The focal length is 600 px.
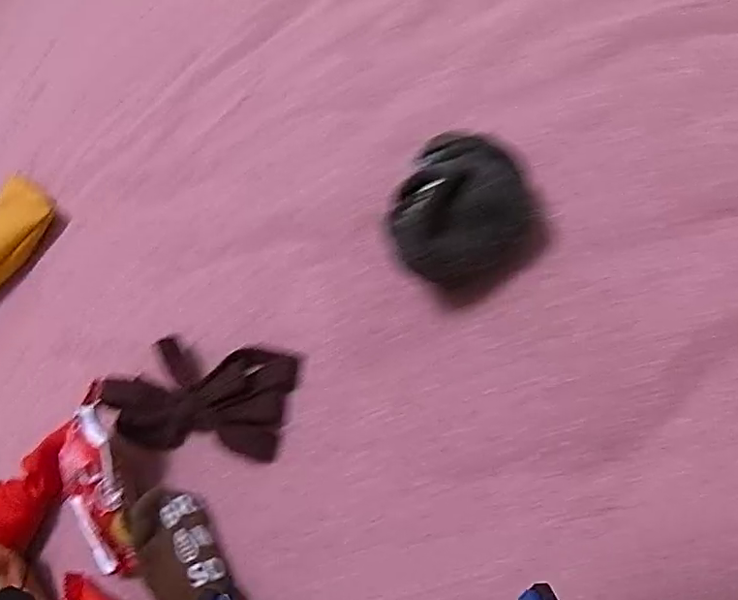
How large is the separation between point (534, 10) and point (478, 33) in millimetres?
39

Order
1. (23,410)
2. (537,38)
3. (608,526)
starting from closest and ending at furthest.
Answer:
(608,526), (537,38), (23,410)

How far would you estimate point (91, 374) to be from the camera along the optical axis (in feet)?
1.136

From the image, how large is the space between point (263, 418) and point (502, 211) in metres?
0.141

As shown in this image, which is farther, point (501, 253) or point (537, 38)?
point (537, 38)

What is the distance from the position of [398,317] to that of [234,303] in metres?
0.096

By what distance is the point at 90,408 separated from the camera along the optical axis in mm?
280

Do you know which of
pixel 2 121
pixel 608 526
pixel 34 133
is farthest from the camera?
pixel 2 121

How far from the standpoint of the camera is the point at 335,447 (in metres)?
0.258

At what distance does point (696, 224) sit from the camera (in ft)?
0.782

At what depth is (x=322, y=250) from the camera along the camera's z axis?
30.7 centimetres

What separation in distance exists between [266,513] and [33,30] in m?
0.780

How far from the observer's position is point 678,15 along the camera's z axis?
0.292 meters

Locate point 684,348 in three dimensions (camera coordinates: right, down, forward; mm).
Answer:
(128, 14, 218)

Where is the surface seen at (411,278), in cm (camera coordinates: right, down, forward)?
(2.0, -1.0, 27.9)

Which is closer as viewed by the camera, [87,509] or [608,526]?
[608,526]

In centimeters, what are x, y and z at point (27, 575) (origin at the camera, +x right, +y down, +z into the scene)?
(-21.1, 15.4, 28.9)

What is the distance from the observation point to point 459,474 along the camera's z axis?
9.14 inches

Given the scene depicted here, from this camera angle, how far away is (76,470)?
0.907 feet

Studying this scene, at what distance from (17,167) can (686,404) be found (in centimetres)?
58.8

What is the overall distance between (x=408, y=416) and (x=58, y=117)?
18.69 inches

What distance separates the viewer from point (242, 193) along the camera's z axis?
349mm

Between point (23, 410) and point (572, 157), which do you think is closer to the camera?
point (572, 157)
